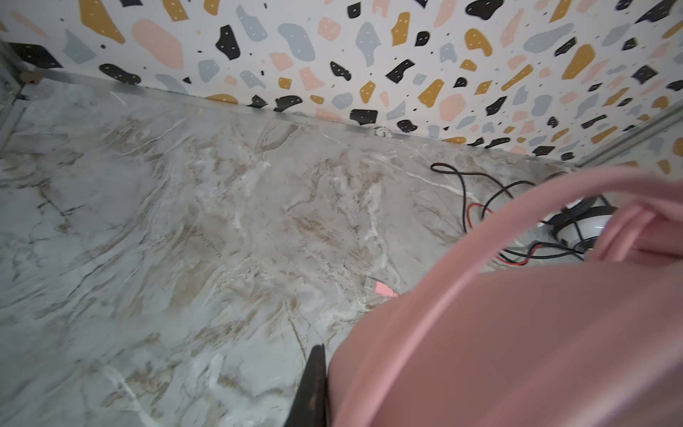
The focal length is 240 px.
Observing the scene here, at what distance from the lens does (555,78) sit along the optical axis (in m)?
0.444

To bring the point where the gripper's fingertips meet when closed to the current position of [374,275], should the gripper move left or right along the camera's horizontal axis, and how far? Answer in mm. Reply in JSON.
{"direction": "right", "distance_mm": 56}

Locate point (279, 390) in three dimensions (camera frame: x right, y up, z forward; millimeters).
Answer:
(-64, -172, 267)

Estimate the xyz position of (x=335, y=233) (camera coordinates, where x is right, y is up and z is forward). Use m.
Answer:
(-0.002, -0.013, 0.361)

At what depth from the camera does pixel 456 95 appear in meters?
0.459

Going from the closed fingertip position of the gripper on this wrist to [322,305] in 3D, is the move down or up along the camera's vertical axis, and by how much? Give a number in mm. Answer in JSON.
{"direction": "down", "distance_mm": 49}

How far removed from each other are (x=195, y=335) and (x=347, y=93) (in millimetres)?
412

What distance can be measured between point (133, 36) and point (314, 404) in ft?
1.535

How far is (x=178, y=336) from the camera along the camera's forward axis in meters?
0.261

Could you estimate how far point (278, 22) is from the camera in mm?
328

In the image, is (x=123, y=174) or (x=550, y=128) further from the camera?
(x=550, y=128)

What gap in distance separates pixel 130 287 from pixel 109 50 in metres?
0.313

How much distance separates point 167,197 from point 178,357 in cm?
18.2

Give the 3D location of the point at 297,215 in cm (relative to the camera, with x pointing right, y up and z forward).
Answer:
(-5.9, 1.3, 35.6)

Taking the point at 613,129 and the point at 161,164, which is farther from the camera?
the point at 613,129

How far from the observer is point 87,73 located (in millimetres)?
359

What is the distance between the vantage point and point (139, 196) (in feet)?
0.996

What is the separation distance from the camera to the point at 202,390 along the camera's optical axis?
24.9 cm

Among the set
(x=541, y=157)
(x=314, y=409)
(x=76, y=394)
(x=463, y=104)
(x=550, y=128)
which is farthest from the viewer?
(x=541, y=157)

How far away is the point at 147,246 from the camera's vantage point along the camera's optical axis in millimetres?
285

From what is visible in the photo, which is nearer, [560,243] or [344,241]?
[344,241]

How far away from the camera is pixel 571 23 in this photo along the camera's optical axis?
365 millimetres

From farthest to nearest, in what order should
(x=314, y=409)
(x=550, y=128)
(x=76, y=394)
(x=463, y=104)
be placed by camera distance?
(x=550, y=128)
(x=463, y=104)
(x=76, y=394)
(x=314, y=409)

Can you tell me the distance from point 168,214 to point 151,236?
31 mm

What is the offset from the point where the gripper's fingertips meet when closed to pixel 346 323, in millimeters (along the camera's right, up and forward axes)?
(13, -70, 221)

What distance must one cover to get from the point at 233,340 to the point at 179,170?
0.738 feet

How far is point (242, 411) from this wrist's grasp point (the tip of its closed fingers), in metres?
0.227
